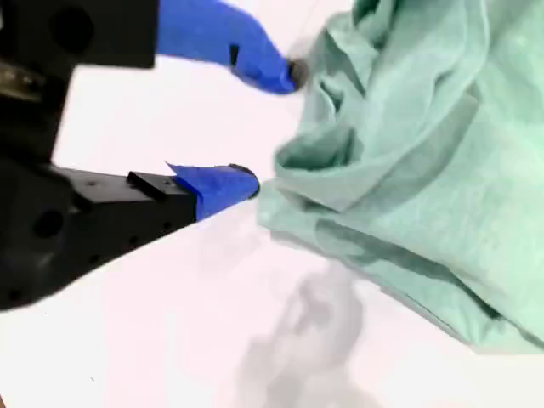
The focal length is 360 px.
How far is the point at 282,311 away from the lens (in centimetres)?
19.3

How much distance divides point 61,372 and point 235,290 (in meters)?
0.166

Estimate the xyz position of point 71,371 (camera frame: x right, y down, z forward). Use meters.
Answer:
(-0.155, 0.137, 0.267)

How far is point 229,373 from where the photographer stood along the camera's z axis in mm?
207

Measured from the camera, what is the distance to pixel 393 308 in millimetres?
159

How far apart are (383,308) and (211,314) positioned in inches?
4.21

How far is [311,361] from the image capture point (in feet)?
0.593

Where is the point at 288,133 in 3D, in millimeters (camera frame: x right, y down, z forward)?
(-1, -38, 195)

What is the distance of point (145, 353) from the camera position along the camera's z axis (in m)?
0.240

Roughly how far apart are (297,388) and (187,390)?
0.078 metres

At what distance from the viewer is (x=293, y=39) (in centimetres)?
20.0

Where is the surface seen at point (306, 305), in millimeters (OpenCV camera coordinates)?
(8, 61, 185)

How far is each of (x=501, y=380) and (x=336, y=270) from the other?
7.5 cm

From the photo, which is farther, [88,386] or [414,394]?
[88,386]

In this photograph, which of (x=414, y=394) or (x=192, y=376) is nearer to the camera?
(x=414, y=394)

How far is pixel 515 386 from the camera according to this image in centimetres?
13.3

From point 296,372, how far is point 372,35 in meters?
0.175

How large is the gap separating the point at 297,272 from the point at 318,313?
0.078 feet

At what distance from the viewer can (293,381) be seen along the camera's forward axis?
0.186m

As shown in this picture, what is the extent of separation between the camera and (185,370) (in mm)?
223
